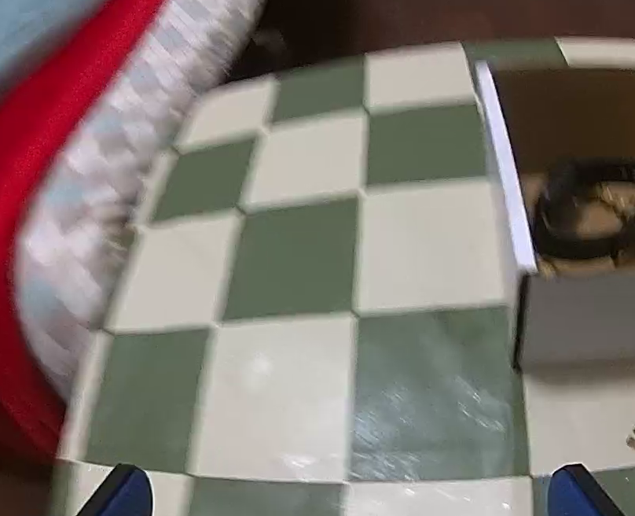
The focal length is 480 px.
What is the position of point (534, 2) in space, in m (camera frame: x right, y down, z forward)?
(0.645, -0.819, 1.242)

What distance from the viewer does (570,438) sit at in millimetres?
165

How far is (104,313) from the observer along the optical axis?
11.31 inches

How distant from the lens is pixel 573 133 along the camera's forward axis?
22.3 cm

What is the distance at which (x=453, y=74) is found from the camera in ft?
1.084

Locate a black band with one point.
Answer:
(597, 208)

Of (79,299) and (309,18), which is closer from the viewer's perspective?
(79,299)

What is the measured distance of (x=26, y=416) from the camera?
1.266ft

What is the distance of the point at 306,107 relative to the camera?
13.87 inches

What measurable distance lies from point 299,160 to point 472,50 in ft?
0.552

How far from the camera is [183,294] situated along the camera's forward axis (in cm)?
27.5

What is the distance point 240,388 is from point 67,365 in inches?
7.45

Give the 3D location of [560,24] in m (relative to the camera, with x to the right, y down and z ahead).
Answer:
(0.667, -0.690, 1.133)

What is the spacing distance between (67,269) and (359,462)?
25.7 cm

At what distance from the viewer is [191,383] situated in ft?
0.776

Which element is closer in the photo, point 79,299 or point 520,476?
point 520,476

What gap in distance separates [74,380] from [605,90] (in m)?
0.402
